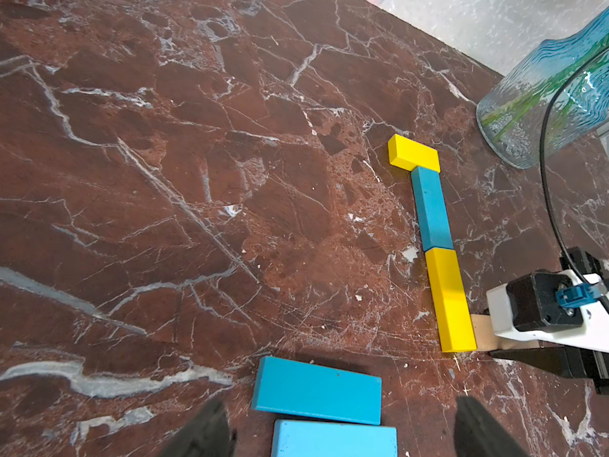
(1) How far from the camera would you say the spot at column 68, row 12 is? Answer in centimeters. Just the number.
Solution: 28.1
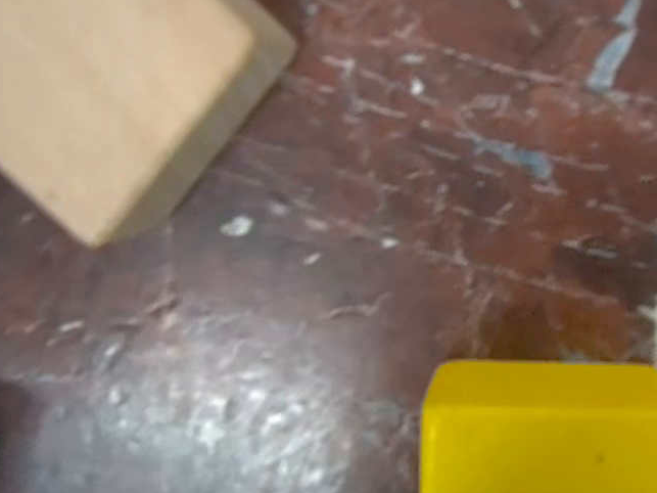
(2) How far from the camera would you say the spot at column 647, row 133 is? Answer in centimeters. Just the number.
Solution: 8.1
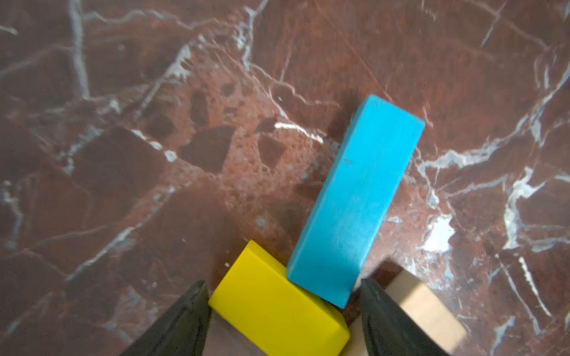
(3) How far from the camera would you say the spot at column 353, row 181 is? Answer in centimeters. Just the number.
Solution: 9.3
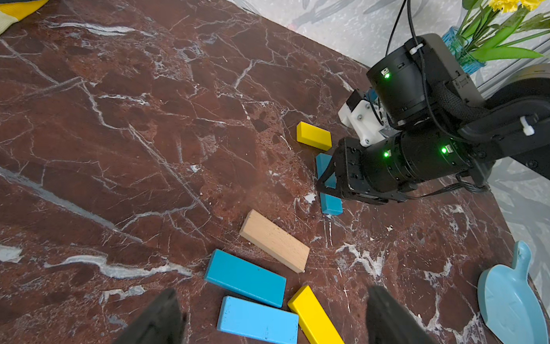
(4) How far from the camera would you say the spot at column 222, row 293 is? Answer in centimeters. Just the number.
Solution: 29.3
